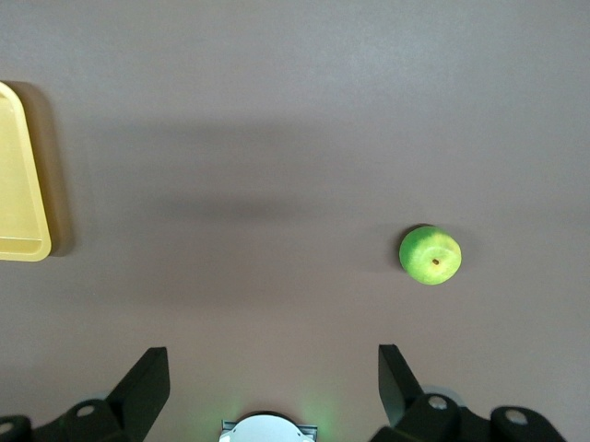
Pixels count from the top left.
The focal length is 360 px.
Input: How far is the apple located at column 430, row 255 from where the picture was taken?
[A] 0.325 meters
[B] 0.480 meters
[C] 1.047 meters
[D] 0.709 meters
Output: [B]
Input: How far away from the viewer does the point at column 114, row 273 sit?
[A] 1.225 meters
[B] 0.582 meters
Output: [B]
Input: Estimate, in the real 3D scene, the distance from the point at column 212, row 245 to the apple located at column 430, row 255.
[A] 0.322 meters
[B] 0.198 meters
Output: [A]
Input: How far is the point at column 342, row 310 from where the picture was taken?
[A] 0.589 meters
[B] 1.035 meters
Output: [A]
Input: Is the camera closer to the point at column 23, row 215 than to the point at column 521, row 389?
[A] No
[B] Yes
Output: [B]
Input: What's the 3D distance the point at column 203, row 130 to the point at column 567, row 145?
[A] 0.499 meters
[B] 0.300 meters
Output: [A]
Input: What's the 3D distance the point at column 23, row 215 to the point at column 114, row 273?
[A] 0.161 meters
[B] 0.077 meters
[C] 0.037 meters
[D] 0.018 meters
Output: [A]
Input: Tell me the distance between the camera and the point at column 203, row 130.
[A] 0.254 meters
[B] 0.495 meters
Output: [B]
